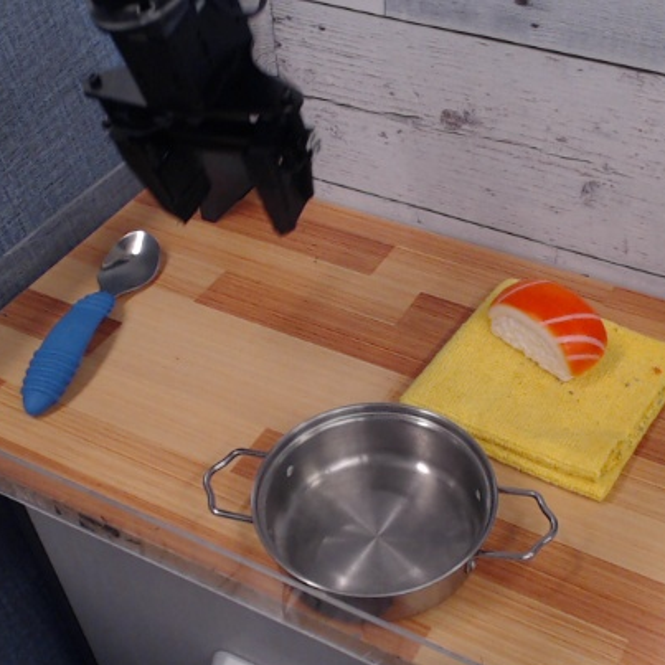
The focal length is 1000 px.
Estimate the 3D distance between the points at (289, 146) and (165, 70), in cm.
5.4
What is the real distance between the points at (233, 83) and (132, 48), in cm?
4.1
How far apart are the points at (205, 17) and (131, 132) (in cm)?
6.5
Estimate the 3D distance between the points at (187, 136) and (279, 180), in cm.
4.7
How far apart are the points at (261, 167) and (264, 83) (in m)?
0.032
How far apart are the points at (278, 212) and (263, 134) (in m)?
0.037
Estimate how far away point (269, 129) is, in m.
0.393
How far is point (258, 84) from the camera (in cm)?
39.2
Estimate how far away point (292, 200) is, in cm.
41.6
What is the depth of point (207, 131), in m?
0.412
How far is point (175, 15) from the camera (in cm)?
35.7
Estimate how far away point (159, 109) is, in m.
0.398
